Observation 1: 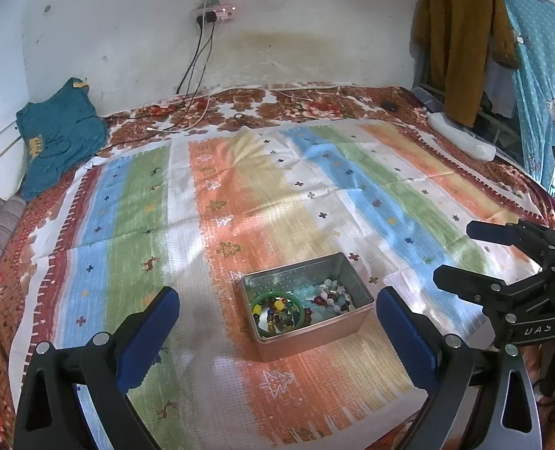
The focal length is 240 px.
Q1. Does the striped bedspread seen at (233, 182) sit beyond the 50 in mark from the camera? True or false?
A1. false

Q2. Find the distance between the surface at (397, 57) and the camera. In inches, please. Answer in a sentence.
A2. It's 41.0 in away.

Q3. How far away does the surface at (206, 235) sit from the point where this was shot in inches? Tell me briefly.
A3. 16.5 in, roughly.

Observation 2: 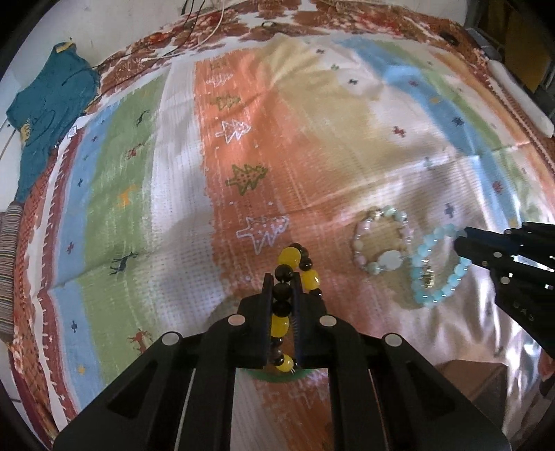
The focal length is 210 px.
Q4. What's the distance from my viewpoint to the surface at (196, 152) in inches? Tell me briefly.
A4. Estimated at 8.5 in.

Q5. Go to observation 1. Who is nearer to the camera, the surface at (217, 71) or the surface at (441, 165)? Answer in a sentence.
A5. The surface at (441, 165) is the nearer one.

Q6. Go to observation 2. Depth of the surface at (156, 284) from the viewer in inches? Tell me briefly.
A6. Looks like 6.1 in.

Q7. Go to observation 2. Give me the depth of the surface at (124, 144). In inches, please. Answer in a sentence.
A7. The camera is 9.4 in from the surface at (124, 144).

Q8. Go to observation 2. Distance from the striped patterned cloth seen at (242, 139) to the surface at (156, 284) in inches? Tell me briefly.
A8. roughly 6.8 in

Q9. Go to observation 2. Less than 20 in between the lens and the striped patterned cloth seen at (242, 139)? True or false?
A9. true

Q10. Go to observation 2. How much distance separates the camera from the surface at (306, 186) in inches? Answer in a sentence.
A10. The depth is 7.6 in.

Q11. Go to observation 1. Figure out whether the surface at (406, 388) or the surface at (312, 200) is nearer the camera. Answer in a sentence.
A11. Pretty sure it's the surface at (406, 388).

